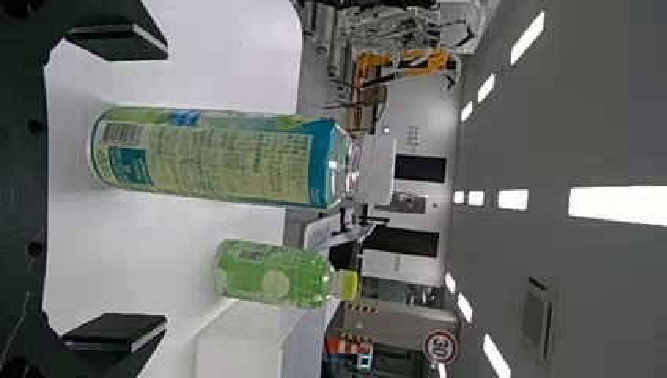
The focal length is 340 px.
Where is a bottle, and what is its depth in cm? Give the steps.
Pixel: (265, 273)
Edges: (213, 265), (357, 287)
Size in the image = sqrt((357 - 213)**2 + (287 - 265)**2) = 146 px
Actual size ~ 15.8 cm
Depth = focal length * actual size / size in the image = 340 * 15.8 / 146 = 36.8 cm
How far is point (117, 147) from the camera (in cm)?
19.6
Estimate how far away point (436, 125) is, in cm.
784.2
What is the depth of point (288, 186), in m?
0.19
